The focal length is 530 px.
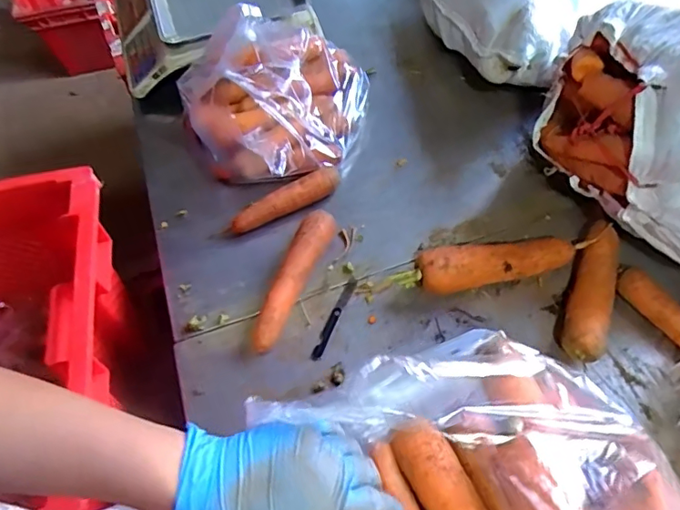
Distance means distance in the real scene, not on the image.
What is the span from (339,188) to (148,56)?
1.269 feet

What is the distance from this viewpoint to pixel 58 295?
0.599m

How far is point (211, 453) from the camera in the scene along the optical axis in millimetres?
365

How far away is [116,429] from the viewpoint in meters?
0.361

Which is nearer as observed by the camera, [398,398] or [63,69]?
[398,398]

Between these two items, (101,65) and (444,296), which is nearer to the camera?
(444,296)

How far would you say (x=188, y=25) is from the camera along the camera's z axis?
3.710 ft

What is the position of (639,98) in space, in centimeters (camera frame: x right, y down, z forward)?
(29.3, -15.3, 50.5)

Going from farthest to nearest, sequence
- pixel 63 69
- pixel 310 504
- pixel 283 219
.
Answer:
pixel 63 69 > pixel 283 219 > pixel 310 504

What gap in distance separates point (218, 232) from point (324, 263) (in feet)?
0.520

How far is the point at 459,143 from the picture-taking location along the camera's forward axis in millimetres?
790

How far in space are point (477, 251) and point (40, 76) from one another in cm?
196.4

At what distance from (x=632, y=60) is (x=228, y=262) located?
1.727 ft

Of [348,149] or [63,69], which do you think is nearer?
[348,149]

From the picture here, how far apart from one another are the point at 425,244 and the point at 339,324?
161 millimetres

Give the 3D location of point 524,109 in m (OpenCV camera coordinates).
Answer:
(0.293, -0.231, 0.819)

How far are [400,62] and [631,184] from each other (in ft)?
1.687

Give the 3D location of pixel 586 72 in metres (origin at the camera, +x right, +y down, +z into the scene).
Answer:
(0.274, -0.204, 0.573)

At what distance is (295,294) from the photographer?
0.646 metres

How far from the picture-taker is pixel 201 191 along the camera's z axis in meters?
0.780

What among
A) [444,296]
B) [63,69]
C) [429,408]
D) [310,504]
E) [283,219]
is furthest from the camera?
[63,69]

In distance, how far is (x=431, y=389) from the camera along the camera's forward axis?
382mm

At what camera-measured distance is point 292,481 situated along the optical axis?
35.1cm
